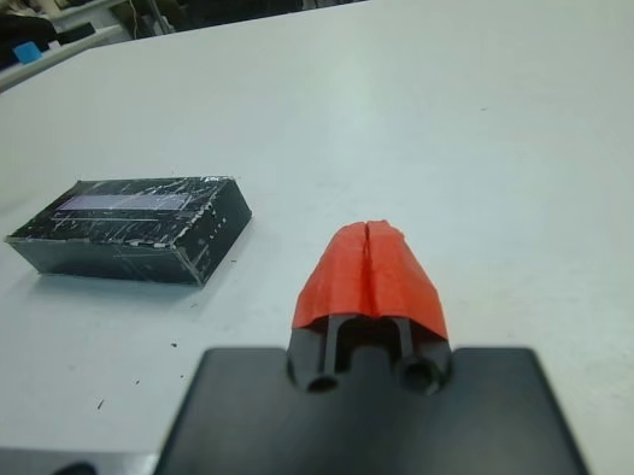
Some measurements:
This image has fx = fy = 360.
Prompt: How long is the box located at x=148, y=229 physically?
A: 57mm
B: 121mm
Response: B

